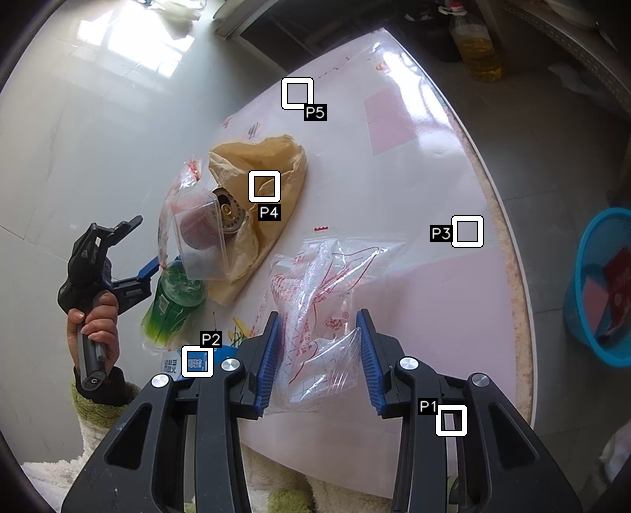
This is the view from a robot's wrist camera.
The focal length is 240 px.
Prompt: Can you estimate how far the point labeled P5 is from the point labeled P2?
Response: 435 mm

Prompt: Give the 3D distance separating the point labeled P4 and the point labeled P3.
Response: 180 mm

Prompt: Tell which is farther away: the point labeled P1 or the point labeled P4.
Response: the point labeled P4

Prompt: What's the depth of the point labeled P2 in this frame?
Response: 206 mm

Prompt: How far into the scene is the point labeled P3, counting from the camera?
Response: 122 mm

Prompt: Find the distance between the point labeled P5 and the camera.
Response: 358 mm

